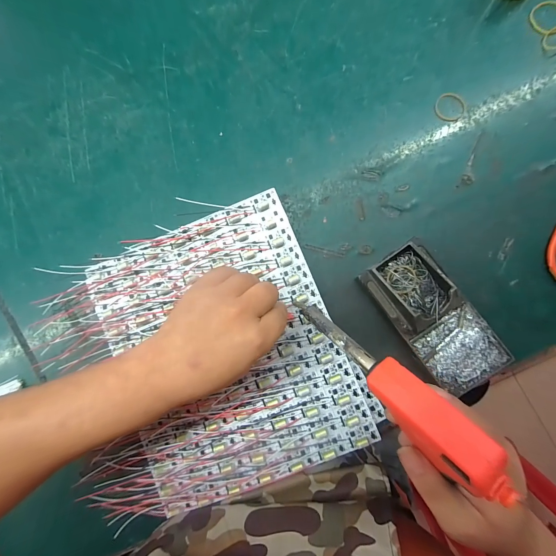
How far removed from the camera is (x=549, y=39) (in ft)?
1.040

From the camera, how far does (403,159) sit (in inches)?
12.54

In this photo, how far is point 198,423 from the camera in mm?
299

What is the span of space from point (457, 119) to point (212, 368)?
14.70 inches

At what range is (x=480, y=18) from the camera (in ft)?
1.080

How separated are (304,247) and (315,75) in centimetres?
21.6

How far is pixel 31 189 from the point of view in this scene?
367 millimetres

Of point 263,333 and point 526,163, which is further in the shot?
point 526,163

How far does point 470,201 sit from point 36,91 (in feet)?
1.906

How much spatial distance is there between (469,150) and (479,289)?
158 millimetres

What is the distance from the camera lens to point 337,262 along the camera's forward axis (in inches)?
12.55

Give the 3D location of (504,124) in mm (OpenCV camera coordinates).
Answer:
(253, -171, 307)

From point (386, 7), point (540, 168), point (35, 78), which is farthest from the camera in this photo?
point (35, 78)

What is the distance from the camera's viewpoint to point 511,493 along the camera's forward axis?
16.1cm

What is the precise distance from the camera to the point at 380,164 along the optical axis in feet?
1.055

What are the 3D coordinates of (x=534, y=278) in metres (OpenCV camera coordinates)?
(0.275, 0.000, 0.295)

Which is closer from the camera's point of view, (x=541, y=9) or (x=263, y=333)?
(x=263, y=333)

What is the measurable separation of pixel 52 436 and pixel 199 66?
1.390 feet

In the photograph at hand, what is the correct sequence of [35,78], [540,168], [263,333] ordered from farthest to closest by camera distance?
[35,78], [540,168], [263,333]

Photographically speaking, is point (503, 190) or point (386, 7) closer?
point (503, 190)

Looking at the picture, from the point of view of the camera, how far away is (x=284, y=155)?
335 millimetres

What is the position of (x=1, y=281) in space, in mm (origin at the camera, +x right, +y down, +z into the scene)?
(-361, 4, 359)

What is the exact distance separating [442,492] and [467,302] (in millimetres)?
174
